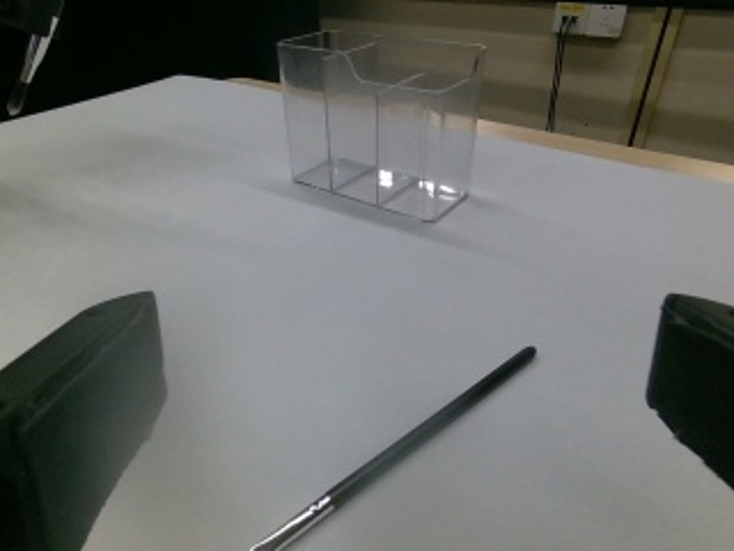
Prompt: how far away is the spot at <301, 508> from the camera in this shot
Roughly is fine.
Response: ~17 cm.

Prompt: how far away is the spot at <686, 361> from the camera in this shot
Roughly is fine.
Response: ~8 cm.

Prompt: how far away is the spot at <544, 81> from the camera in this shot
Roughly is fine.
Response: ~142 cm.

Prompt: how far away is the spot at <535, 359> from the camera in this shot
Roughly is fine.
Response: ~23 cm.

